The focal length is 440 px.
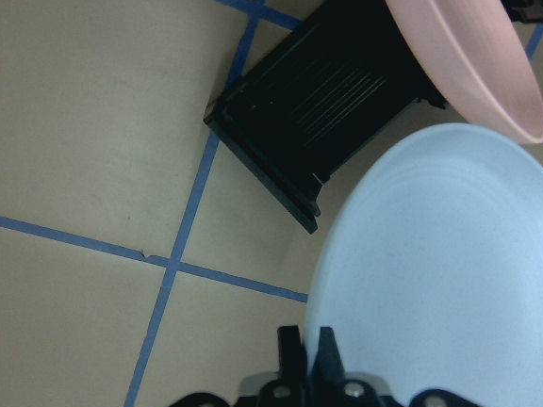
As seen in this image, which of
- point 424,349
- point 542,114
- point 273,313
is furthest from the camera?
point 273,313

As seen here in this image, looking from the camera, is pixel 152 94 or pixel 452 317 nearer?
pixel 452 317

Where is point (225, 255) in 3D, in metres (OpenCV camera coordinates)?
(-0.046, 0.052, 0.439)

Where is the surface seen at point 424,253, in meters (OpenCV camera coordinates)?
(0.076, 0.025, 0.217)

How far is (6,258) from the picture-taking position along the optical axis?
16.06 inches

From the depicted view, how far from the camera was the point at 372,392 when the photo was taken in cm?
11.3

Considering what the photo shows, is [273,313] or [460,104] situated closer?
[460,104]

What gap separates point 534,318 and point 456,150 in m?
0.112

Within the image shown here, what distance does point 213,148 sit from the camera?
0.402m

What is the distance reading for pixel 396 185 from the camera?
198 mm

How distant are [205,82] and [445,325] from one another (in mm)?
273

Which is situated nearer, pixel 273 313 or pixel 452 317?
pixel 452 317

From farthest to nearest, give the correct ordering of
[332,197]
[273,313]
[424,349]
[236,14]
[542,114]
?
1. [273,313]
2. [332,197]
3. [236,14]
4. [542,114]
5. [424,349]

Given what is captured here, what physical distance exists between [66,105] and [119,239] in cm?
13.1

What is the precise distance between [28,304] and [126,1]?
29.8 centimetres

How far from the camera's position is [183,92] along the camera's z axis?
1.256 feet

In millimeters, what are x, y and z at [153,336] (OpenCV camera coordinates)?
(-123, 138, 455)

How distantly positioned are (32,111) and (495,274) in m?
0.370

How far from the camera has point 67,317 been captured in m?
0.436

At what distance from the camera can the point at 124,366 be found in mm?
462

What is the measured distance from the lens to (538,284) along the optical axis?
0.237 metres

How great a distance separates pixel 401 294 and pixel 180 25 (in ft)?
0.926

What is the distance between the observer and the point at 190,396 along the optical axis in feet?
0.357
